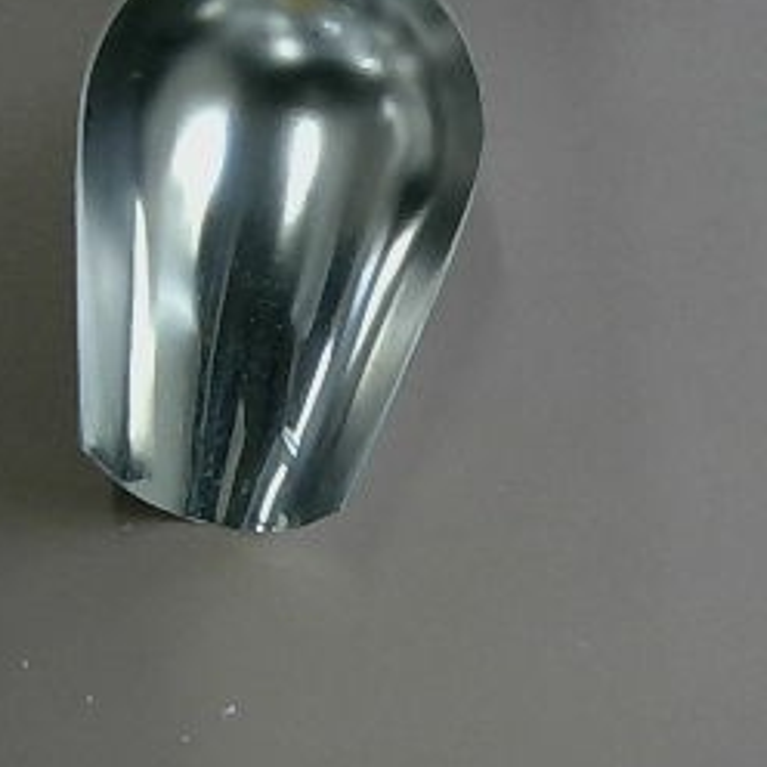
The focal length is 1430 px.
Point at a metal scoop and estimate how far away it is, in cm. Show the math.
Pixel: (282, 91)
Endpoints: (85, 106), (477, 106)
Size in pixels = 477 - 85 = 392 px
Real size: about 9.4 cm
Depth = focal length * real size / size in pixels = 1430 * 9.4 / 392 = 34.3 cm
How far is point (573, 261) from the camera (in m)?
0.381
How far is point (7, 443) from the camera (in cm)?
37.4
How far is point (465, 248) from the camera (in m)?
0.381
